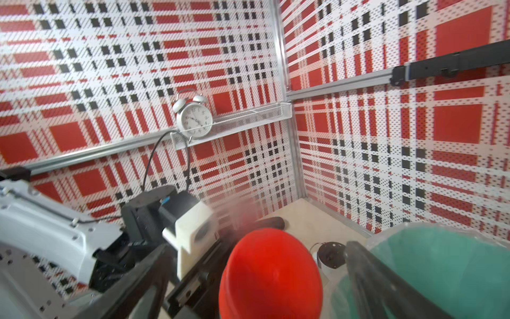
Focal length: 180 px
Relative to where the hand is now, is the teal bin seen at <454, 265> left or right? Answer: Right, I think.
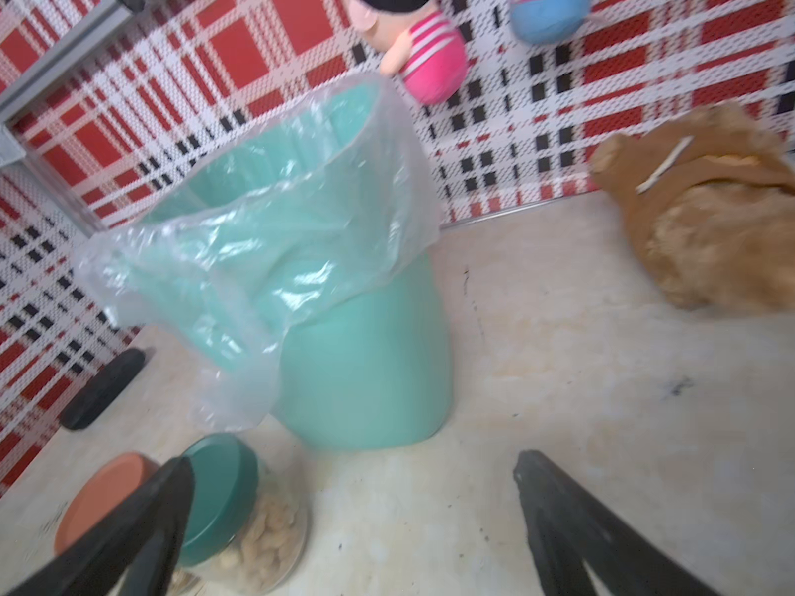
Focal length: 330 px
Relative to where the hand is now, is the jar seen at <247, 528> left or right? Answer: Left, I think.
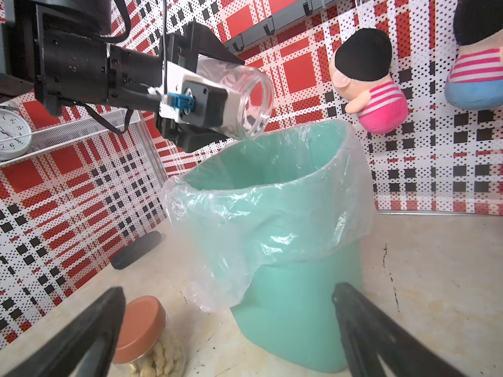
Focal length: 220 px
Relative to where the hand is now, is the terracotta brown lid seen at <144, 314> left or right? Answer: Left, I think.
